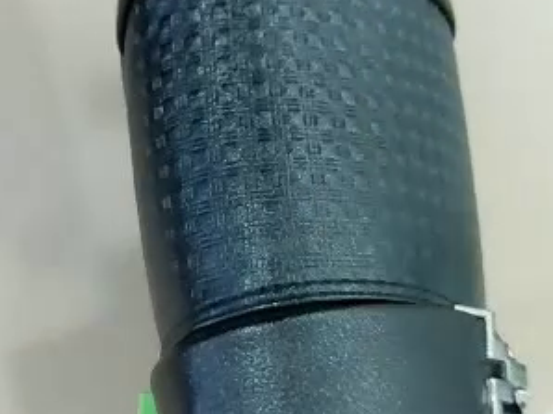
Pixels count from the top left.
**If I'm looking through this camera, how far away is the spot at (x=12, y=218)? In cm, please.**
23.2 centimetres.

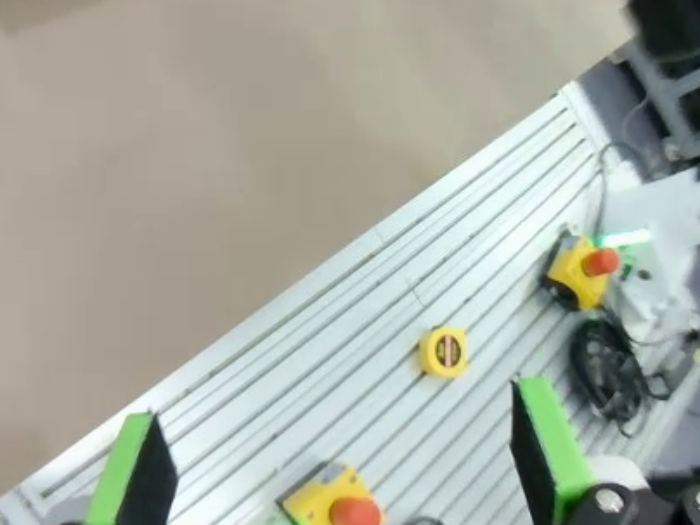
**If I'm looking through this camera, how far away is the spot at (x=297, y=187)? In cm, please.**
54.6 centimetres.

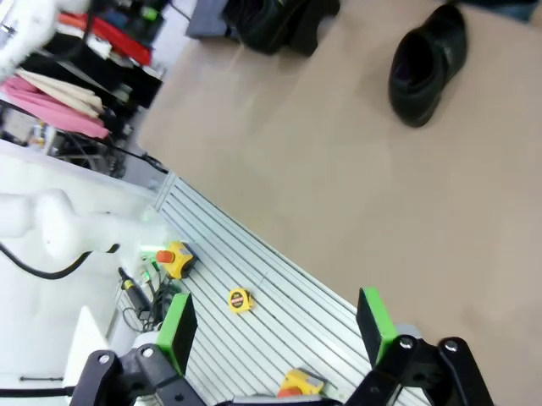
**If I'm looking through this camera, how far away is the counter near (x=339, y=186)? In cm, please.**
50.5 centimetres.

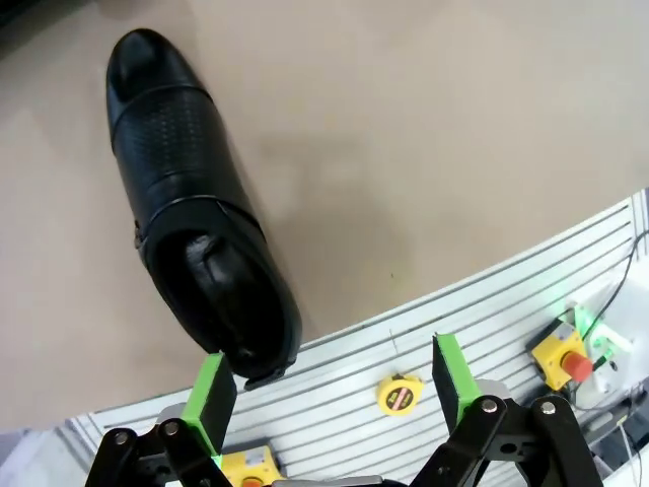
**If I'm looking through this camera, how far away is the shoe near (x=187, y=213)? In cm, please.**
18.4 centimetres.

